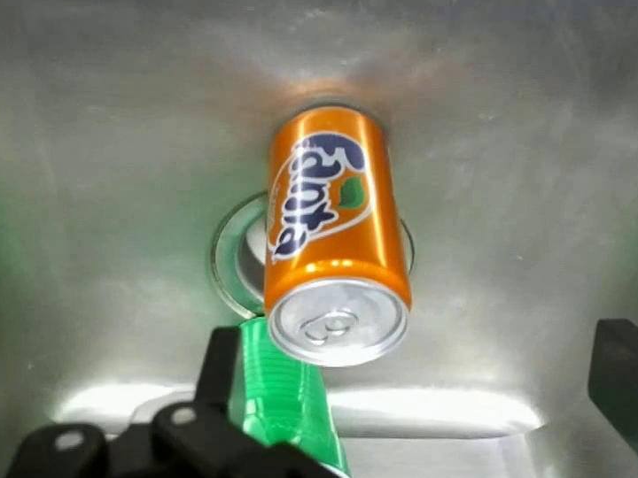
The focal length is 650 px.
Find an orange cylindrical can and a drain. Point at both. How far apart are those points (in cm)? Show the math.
Orange cylindrical can: at (338, 292), depth ≈ 23.5 cm
Drain: at (240, 235), depth ≈ 35.7 cm
Offset in the image plane ≈ 5.4 cm
Depth offset = 35.7 - 23.5 = 12.2 cm
Total distance = √(offset in the image plane² + depth offset²) = √(5.4² + 12.2²) = 13.3 cm
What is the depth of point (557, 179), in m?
0.319
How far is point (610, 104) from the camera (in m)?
0.288
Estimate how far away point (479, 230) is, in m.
0.347
